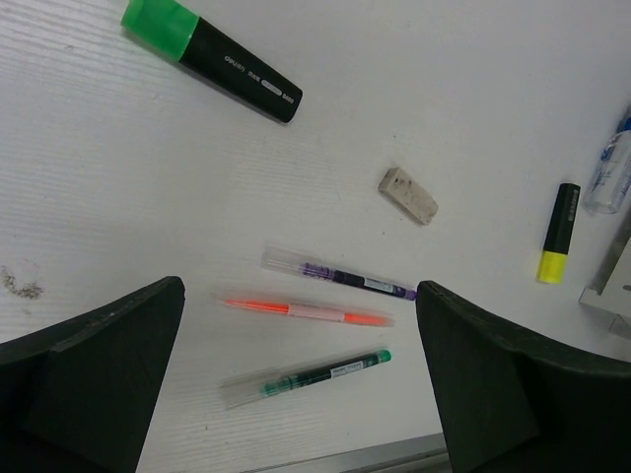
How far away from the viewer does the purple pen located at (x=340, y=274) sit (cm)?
I'd estimate 28.6 cm.
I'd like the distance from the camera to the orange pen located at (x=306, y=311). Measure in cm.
About 28.1 cm from the camera.
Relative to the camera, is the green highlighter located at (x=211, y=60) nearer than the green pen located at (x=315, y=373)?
Yep
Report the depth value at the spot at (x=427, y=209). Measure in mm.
Roughly 307 mm from the viewpoint.
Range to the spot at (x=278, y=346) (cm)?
Close to 28.1 cm.
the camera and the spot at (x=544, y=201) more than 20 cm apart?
Yep
